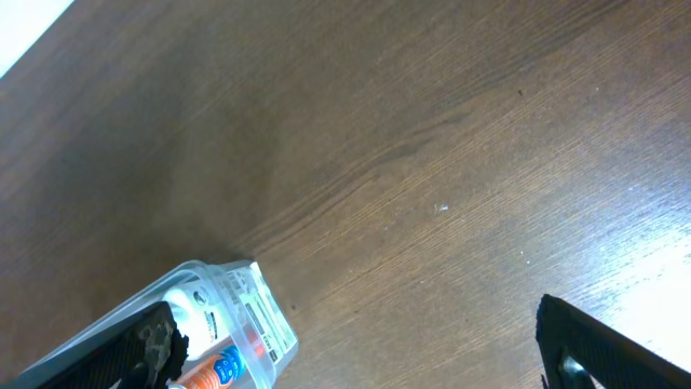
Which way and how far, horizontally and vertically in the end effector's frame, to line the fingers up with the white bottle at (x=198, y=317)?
left: 4.7 inches and down: 5.6 inches
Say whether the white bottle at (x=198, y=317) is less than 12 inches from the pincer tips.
yes
